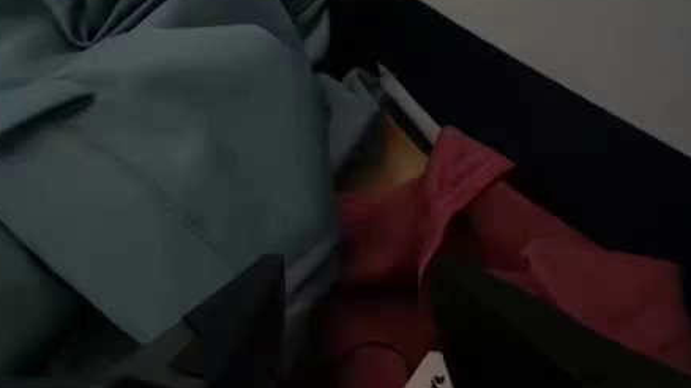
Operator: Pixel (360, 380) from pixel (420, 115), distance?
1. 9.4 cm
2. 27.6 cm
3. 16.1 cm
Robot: 3.
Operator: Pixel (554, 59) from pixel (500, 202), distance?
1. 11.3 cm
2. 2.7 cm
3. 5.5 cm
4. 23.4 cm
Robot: 3.
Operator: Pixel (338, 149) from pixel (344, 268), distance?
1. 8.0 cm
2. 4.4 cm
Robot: 1.
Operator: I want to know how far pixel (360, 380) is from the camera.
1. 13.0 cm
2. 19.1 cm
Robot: 2.
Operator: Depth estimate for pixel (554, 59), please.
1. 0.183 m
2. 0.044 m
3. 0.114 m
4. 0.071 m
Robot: 1.
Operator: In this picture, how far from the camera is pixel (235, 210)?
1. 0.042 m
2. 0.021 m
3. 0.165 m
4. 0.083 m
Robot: 3.
